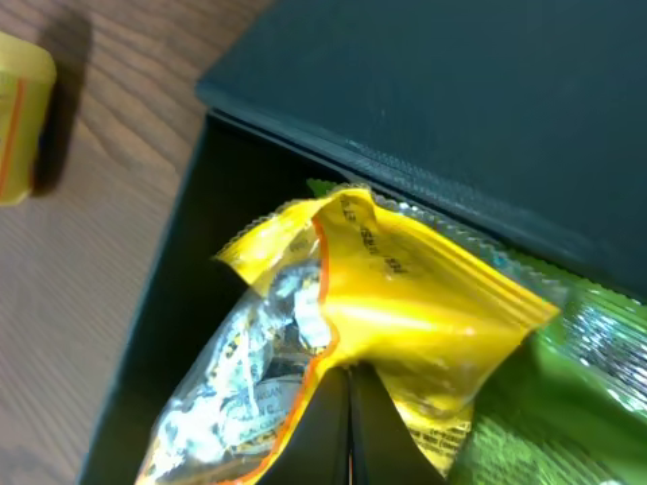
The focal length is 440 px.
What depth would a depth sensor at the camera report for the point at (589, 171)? 70 millimetres or so.
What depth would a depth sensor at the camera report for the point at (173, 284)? 118 millimetres or so.
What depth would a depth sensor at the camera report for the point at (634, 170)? 68 millimetres or so.
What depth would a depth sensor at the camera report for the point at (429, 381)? 93 millimetres or so.
